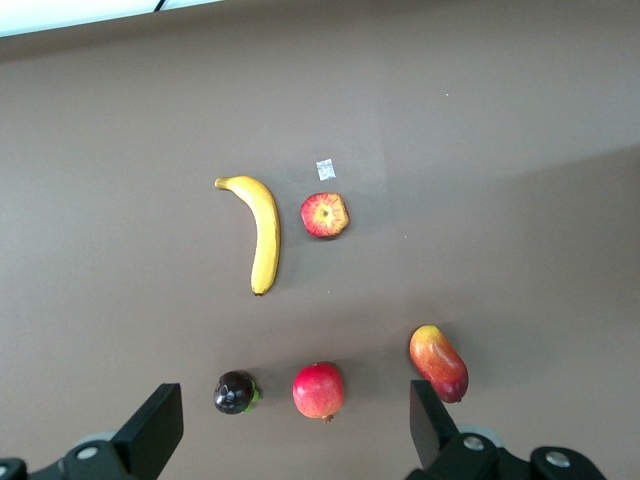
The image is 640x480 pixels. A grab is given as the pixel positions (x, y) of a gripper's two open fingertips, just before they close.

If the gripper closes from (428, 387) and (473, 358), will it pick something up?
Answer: Yes

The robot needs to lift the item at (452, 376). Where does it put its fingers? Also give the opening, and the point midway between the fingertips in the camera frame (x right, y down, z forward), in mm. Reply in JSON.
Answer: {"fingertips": [[416, 377], [460, 346]], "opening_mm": 81, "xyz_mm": [173, 177, 580]}

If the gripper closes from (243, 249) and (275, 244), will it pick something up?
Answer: No

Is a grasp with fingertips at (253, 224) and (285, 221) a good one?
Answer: Yes

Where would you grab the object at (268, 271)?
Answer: [[252, 234], [287, 222]]

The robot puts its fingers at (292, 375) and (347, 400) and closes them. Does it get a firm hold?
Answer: Yes

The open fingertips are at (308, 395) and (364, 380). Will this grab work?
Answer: No

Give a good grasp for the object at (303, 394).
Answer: [[289, 384], [348, 394]]

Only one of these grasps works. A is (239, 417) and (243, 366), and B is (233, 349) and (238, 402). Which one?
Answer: A

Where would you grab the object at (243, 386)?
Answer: [[213, 376], [258, 404]]

